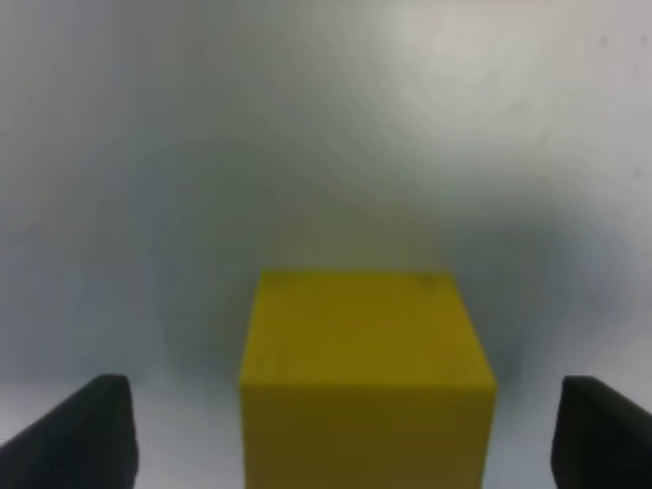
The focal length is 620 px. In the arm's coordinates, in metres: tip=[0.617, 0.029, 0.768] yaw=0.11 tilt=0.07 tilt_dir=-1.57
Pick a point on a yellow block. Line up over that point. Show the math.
Yellow block: at (367, 378)
Where the gripper would land: (348, 399)
Error right in the image: about 0.003 m
Error up in the image: about 0.016 m
Image right, in the arm's axes = (cos(yaw), sin(yaw)) = (cos(0.11), sin(0.11)) = (0.994, 0.110)
Image up, in the arm's axes = (-sin(yaw), cos(yaw)) = (-0.110, 0.994)
Move = error right * image right + error up * image up = 0.003 * (0.994, 0.110) + 0.016 * (-0.110, 0.994) = (0.001, 0.016) m
Goal = tip + move = (0.617, 0.029) + (0.001, 0.016) = (0.618, 0.045) m
Length of the move = sqrt(0.001^2 + 0.016^2) = 0.016 m
Lined up already (within 0.02 m)? 0.016 < 0.02, so yes
